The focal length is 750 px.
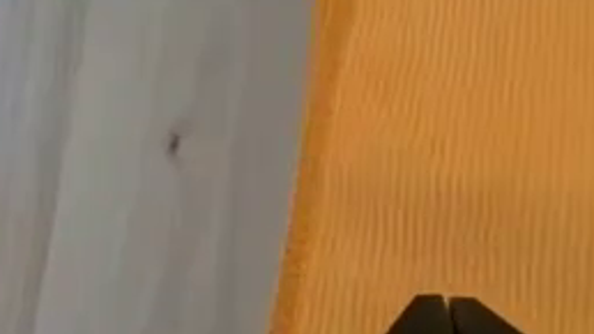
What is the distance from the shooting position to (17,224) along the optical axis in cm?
18.6

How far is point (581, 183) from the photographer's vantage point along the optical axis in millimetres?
137

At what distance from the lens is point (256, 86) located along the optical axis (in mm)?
175

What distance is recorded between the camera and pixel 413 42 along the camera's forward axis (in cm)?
16.2

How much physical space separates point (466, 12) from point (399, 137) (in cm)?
3.2

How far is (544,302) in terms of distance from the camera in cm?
13.2

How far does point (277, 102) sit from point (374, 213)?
3.7 cm

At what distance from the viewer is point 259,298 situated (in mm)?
155

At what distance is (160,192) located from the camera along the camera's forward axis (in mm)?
174

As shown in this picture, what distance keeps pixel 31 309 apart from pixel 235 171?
0.057 meters

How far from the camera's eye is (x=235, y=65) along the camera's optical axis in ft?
0.590

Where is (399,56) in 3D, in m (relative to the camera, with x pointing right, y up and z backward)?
(0.023, 0.024, -0.163)

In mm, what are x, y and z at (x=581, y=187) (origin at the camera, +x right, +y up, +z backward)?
(55, -4, -137)

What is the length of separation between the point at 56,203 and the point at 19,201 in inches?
0.43

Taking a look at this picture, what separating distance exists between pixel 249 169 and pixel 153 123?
30 millimetres

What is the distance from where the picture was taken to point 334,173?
15.8 centimetres

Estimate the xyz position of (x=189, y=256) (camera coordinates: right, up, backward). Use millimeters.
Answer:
(-23, -20, -165)

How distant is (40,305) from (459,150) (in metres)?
0.101
